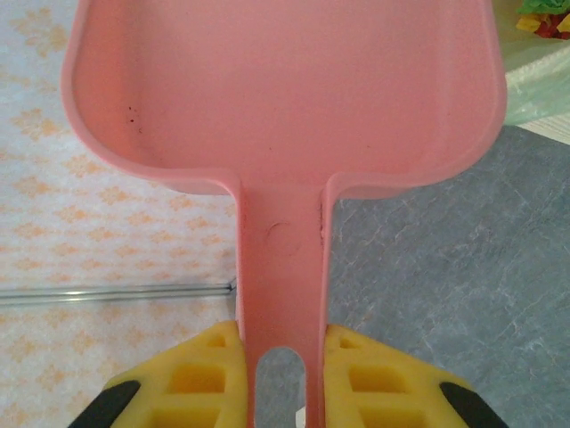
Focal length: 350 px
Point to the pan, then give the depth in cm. <285, 89>, 13.2 cm
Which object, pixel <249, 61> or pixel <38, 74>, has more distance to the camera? Pixel <38, 74>.
